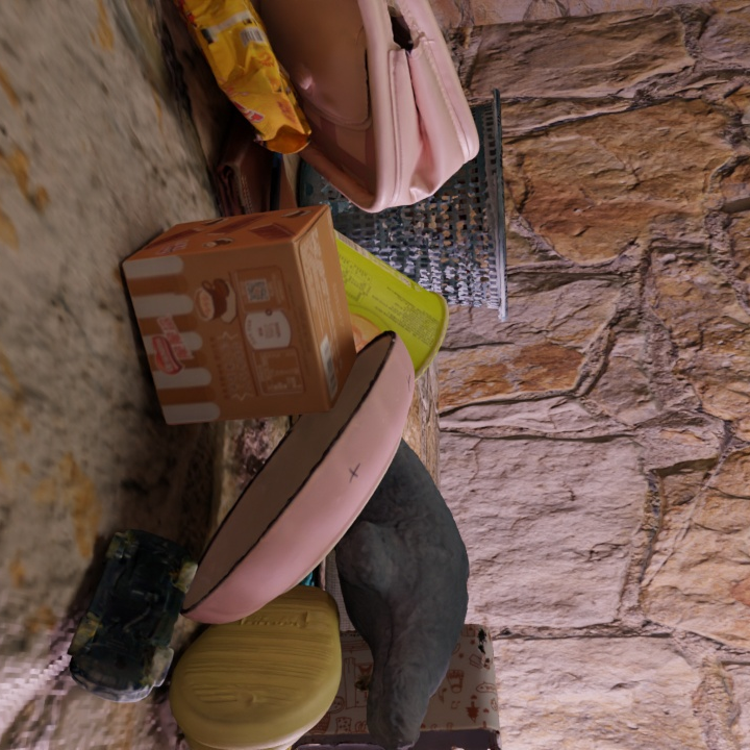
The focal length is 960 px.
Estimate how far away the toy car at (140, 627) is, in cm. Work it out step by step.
Edges: (167, 538), (105, 699)
Physical size ~ 7.7 cm
Size in the image = sqrt((167 - 105)**2 + (699 - 538)**2) = 173 px
Depth = focal length * physical size / size in the image = 960 * 7.7 / 173 = 42.7 cm
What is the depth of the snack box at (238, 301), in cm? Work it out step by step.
Edges: (137, 332), (345, 295)
Physical size ~ 11.4 cm
Size in the image = sqrt((345 - 137)**2 + (332 - 295)**2) = 211 px
Depth = focal length * physical size / size in the image = 960 * 11.4 / 211 = 51.9 cm
